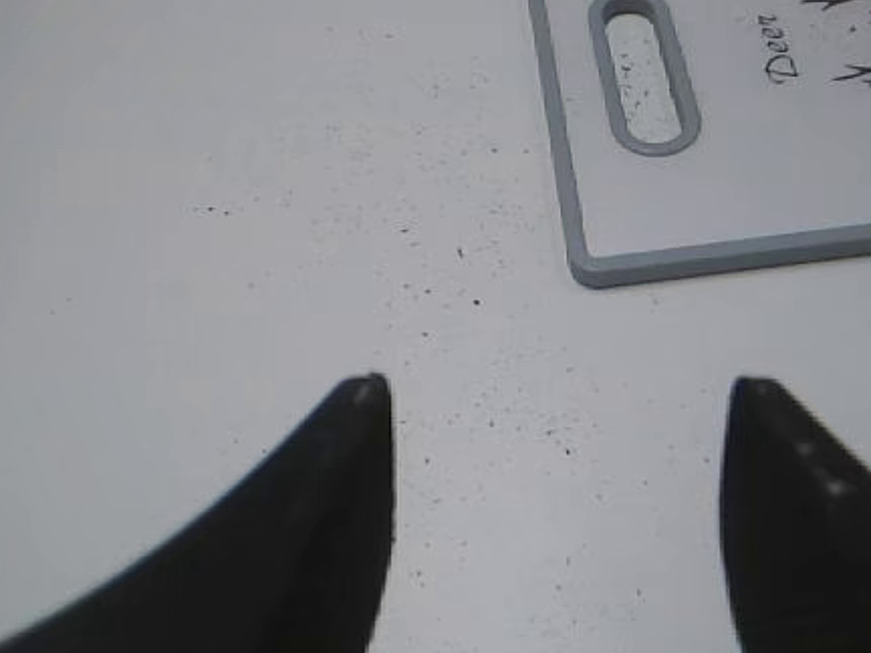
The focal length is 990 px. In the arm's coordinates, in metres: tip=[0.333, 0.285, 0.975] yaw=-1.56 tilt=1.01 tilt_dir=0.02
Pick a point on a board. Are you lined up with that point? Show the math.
Board: pixel (565, 99)
Going straight down, the gripper lands: below the image
Gap right in the image ≈ 0.005 m
Gap up in the image ≈ 0.267 m
Image right, in the arm's axes = (cos(yaw), sin(yaw)) = (cos(-1.56), sin(-1.56)) = (0.011, -1.000)
Image up, in the arm's axes = (-sin(yaw), cos(yaw)) = (1.000, 0.011)
Move = gap right × image right + gap up × image up = 0.005 × (0.011, -1.000) + 0.267 × (1.000, 0.011) = (0.267, -0.002) m
Target = tip + move = (0.333, 0.285) + (0.267, -0.002) = (0.600, 0.283) m
Distance to move = √(0.267² + (-0.002)²) = 0.267 m
Lined up (within 0.02 m)? 0.267 ≥ 0.02, so no
